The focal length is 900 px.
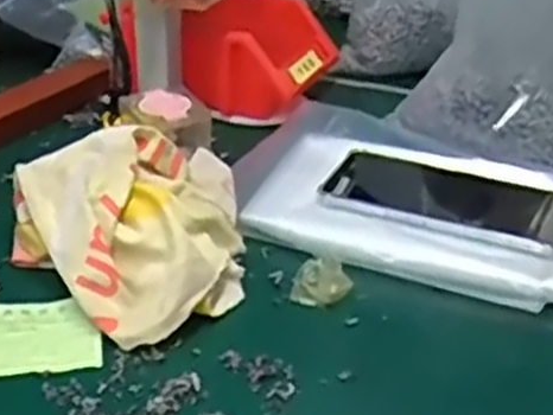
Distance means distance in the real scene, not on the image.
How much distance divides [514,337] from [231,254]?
180mm

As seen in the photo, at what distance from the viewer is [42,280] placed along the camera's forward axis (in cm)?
58.0

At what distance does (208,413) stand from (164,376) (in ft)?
0.13

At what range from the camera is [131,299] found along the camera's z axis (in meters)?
0.55

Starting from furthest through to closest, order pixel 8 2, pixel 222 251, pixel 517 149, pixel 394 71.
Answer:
pixel 394 71 > pixel 8 2 > pixel 517 149 > pixel 222 251

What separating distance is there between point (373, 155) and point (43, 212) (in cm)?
25.4

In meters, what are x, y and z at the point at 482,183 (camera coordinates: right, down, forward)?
(0.151, -0.018, 0.679)

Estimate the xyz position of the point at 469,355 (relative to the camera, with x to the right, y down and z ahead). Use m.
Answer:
(0.114, 0.088, 0.550)

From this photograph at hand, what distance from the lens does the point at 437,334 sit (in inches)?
21.63

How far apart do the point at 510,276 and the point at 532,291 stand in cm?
1.6

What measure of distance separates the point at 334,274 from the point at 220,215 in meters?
0.08

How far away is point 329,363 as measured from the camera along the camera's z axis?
0.52 metres

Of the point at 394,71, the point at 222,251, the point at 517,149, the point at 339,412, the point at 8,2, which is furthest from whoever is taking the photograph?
the point at 394,71

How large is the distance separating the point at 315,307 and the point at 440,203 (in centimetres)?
18.6

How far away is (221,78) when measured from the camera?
75.1 centimetres

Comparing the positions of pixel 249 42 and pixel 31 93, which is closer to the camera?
pixel 249 42

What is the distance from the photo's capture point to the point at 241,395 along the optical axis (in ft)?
1.62

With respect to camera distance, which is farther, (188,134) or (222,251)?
(188,134)

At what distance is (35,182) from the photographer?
57.6cm

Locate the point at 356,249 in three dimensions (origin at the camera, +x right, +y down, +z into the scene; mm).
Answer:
(53, 28, 609)

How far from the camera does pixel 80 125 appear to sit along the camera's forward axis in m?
0.77

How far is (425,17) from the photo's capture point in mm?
810

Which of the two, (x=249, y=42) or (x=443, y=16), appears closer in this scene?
(x=249, y=42)
